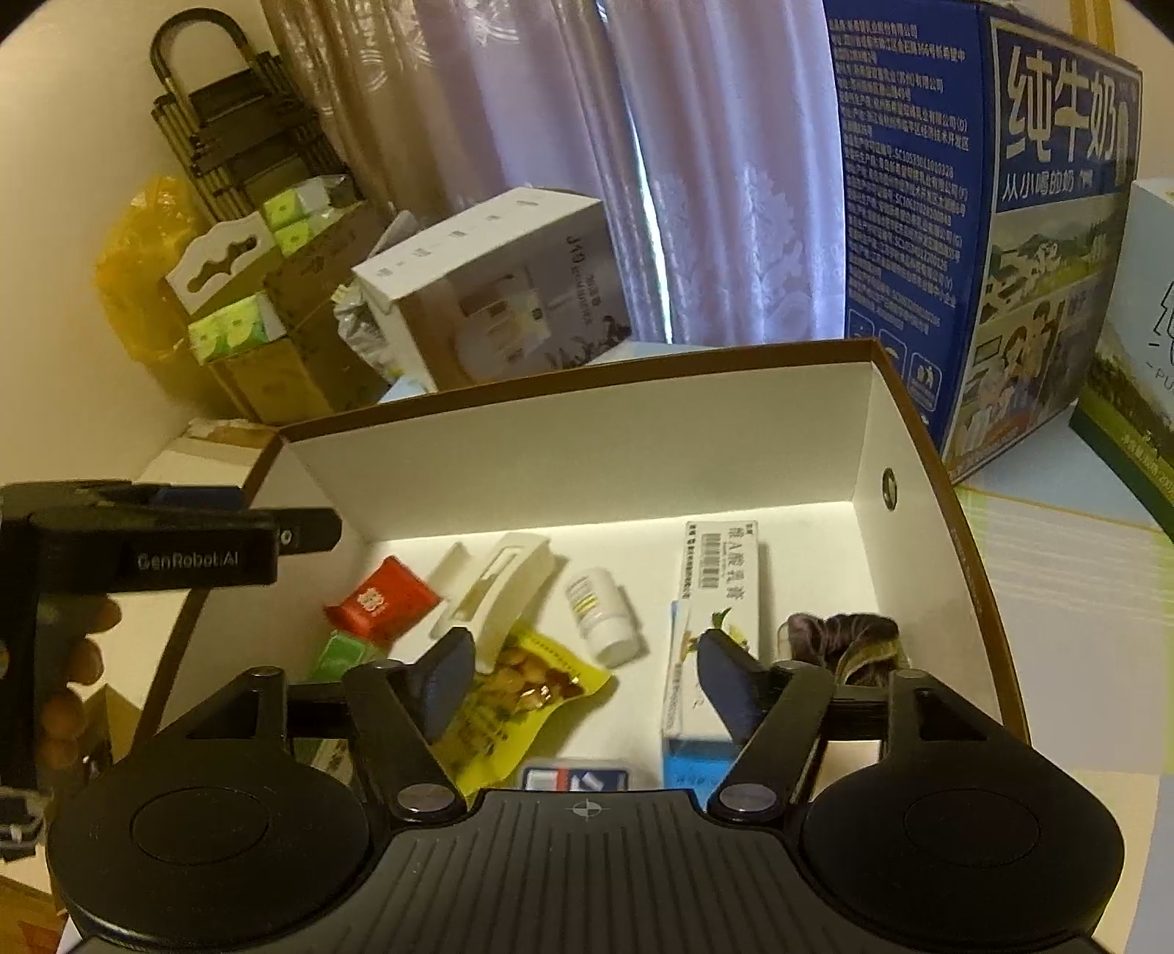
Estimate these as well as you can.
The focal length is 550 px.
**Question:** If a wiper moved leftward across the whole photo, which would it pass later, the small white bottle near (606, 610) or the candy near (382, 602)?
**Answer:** The candy

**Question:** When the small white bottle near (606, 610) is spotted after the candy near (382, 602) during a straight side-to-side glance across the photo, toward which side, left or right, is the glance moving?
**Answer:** Right

